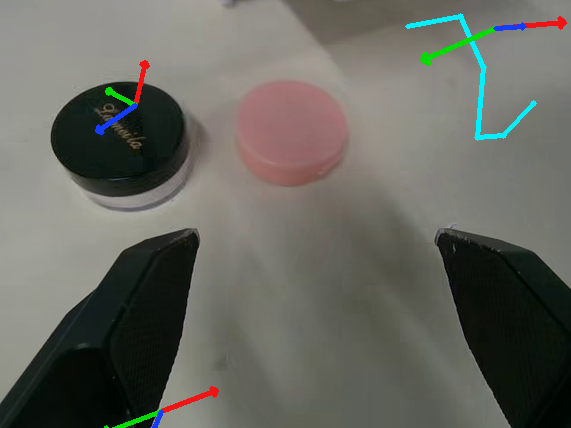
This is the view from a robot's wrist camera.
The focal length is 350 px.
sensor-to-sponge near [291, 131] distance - 17 cm.
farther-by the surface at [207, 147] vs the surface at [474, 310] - 9 cm.
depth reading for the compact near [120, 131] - 15 cm.
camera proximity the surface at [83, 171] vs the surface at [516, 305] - The surface at [516, 305].
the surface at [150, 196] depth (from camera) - 15 cm.
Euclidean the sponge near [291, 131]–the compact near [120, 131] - 8 cm.
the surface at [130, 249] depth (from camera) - 8 cm.
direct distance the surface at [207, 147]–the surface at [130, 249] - 11 cm.
